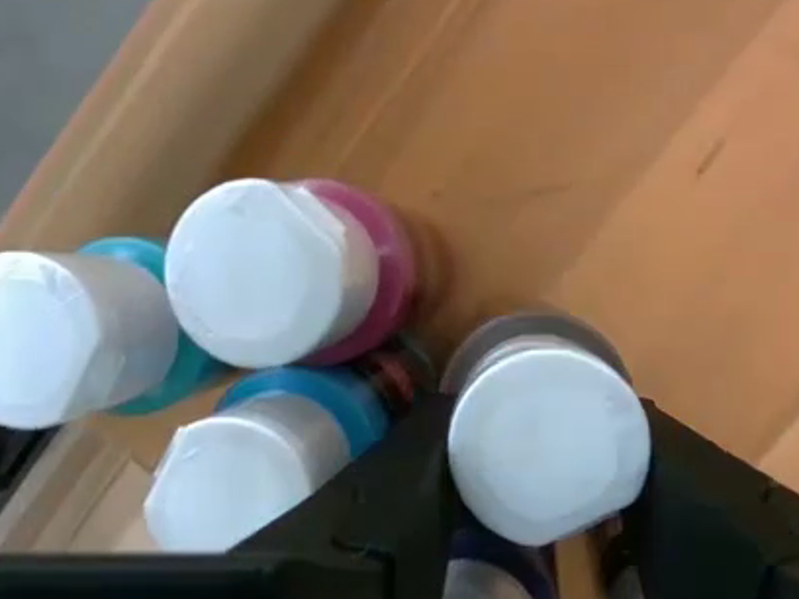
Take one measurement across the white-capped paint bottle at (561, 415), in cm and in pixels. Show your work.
Actual size ≈ 2.6 cm
Edges: (448, 460), (632, 387)
Size in the image = √((632 - 448)² + (460 - 387)²) = 198 px
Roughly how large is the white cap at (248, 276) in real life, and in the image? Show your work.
Actual size ≈ 2.8 cm
Edges: (174, 311), (359, 225)
Size in the image = √((359 - 174)² + (311 - 225)²) = 204 px
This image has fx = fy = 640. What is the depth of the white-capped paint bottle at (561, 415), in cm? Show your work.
Distance from the camera = focal length · actual size / size in the image = 640 · 2.6 / 198 = 8.4 cm
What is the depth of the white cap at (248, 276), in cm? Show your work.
Distance from the camera = focal length · actual size / size in the image = 640 · 2.8 / 204 = 8.8 cm
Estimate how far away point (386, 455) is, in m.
0.08
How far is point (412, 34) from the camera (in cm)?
17.7
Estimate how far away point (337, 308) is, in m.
0.09
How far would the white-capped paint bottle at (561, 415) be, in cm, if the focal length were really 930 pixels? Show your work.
Distance from the camera = focal length · actual size / size in the image = 930 · 2.6 / 198 = 12.2 cm
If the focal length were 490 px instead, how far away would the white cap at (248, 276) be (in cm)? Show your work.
Distance from the camera = focal length · actual size / size in the image = 490 · 2.8 / 204 = 6.7 cm
